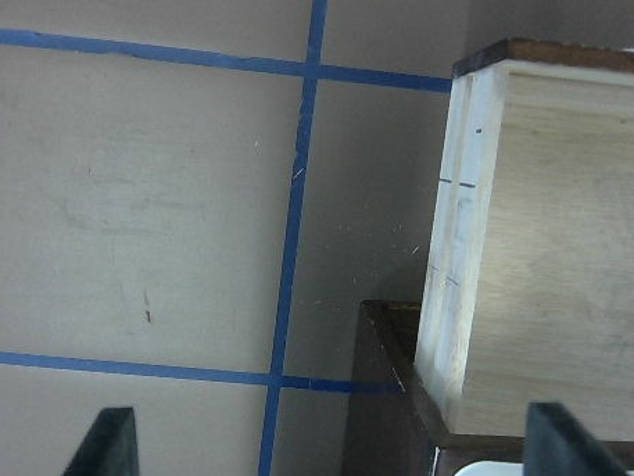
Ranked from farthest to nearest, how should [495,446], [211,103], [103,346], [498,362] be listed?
[103,346] > [211,103] > [498,362] > [495,446]

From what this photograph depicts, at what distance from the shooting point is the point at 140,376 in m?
0.496

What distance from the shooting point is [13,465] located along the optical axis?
505 mm

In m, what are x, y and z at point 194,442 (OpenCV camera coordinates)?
(-0.098, 0.163, 0.512)

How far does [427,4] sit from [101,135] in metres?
0.244

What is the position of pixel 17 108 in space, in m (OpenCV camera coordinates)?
(-0.209, -0.090, 0.445)

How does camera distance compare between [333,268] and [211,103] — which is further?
[333,268]

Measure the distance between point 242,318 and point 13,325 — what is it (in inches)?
6.83

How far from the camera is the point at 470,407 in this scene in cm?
37.9

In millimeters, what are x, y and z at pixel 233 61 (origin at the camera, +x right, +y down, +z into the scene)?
(-58, -122, 450)

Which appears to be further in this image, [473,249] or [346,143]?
[346,143]

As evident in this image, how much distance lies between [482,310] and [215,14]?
262 millimetres

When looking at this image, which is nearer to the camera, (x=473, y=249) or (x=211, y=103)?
(x=473, y=249)

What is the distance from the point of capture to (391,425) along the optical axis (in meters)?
0.373

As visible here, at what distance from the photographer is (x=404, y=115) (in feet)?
1.536

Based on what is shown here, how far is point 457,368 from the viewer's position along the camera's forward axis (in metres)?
0.323

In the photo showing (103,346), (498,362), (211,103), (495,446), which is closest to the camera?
(495,446)

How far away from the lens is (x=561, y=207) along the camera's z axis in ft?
1.203

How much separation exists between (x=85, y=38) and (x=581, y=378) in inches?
15.10

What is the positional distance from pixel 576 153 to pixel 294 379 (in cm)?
26.6

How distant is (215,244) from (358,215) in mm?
108

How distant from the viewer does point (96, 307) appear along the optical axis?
1.579 ft

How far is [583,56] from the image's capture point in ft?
0.946
